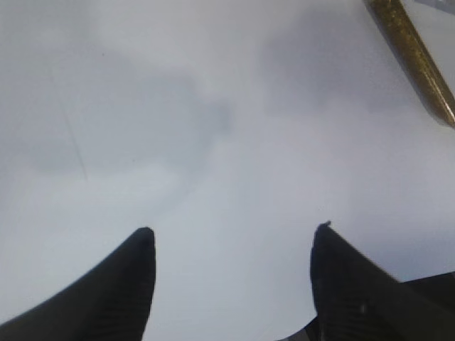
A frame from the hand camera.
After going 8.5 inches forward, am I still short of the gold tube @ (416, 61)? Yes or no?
No
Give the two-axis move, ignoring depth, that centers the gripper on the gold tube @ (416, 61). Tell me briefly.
4.3 inches right and 2.0 inches up in the tool frame.
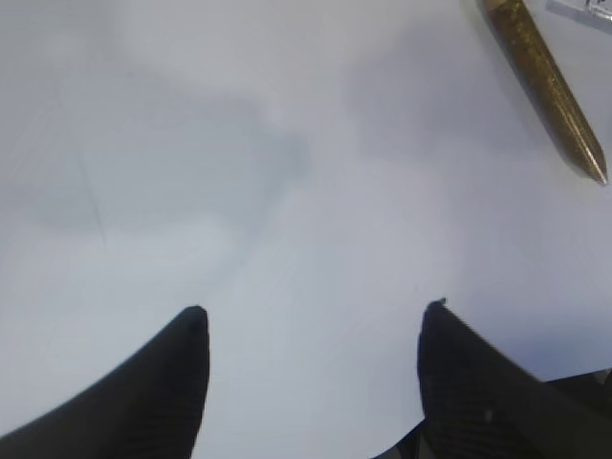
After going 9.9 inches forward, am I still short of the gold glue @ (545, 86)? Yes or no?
No
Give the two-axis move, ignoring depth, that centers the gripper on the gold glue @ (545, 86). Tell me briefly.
4.2 inches right and 1.9 inches up in the tool frame.
